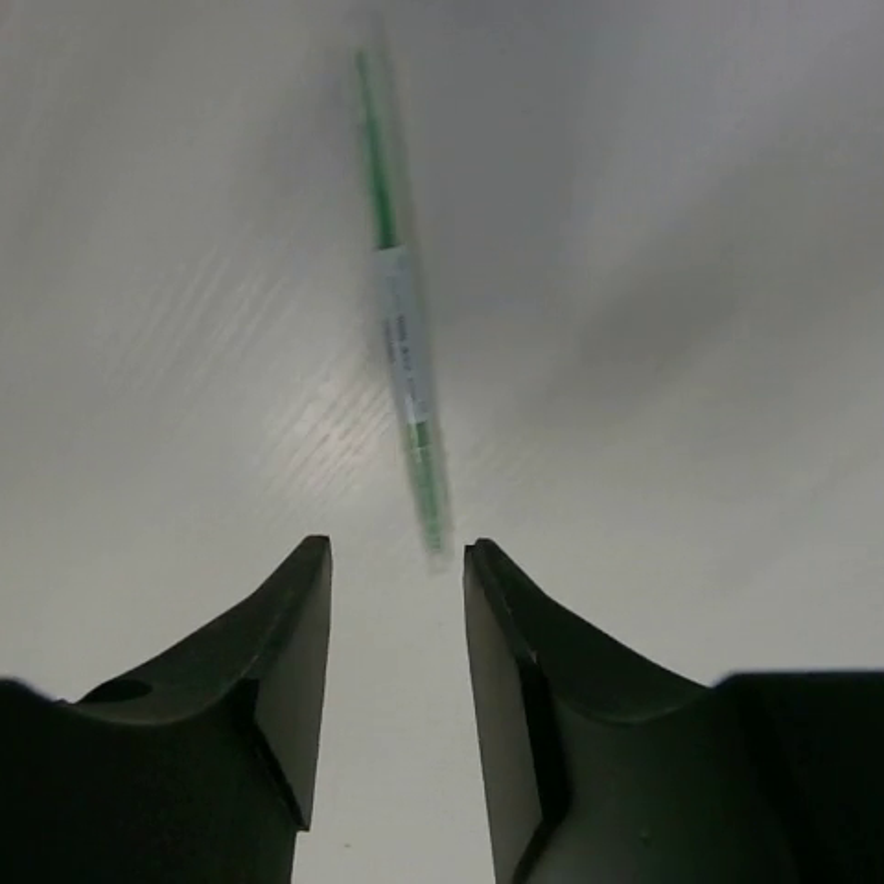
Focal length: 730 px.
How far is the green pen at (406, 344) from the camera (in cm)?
19.9
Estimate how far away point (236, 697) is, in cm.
7.3
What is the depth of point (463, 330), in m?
0.195
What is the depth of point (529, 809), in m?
0.080
